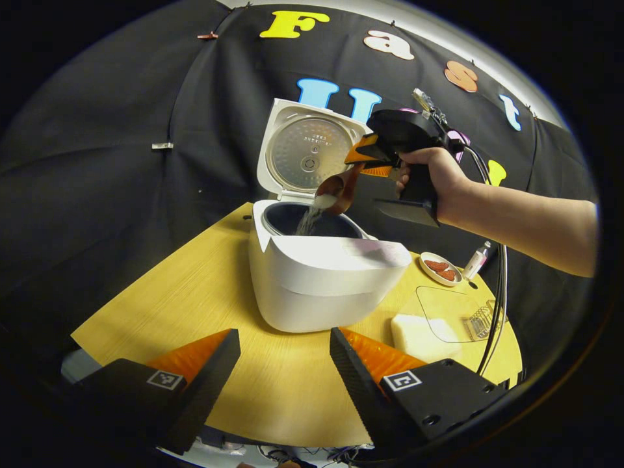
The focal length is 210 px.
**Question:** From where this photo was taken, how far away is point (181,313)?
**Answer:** 28.8 centimeters.

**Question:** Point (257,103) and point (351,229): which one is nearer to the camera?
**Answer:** Point (351,229).

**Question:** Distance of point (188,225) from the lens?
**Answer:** 82.9 centimeters.

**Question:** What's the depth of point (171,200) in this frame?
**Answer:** 74.3 centimeters.

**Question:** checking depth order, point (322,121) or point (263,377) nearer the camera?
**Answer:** Point (263,377).

